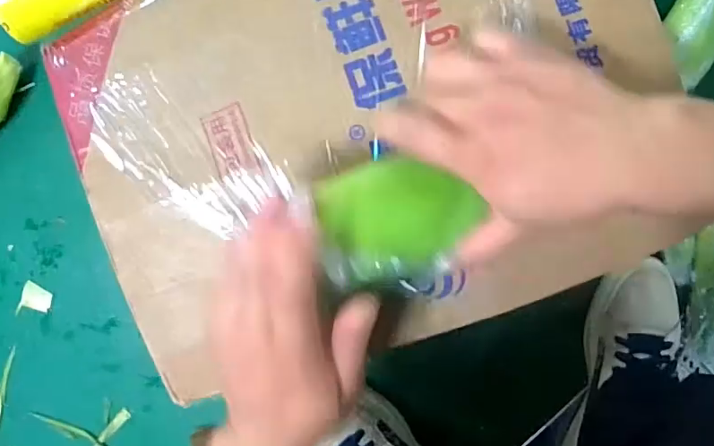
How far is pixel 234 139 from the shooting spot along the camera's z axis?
358mm

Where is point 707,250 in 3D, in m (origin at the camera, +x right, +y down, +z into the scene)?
(0.370, 0.035, 0.498)

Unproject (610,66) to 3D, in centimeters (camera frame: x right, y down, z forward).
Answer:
(16.8, -10.0, 32.5)

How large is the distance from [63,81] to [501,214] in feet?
1.05

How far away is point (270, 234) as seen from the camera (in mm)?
291

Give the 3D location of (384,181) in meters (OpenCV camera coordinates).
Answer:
(0.015, -0.023, 0.304)

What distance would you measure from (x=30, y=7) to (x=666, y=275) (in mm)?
627

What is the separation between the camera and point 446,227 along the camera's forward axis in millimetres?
302

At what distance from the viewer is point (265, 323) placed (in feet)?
0.91

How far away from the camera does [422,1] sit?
334 millimetres

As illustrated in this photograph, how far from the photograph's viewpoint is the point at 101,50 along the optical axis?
35.3 cm

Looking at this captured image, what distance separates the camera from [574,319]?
1.844ft

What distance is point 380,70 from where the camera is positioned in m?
0.34

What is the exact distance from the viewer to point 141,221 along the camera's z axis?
37.2cm
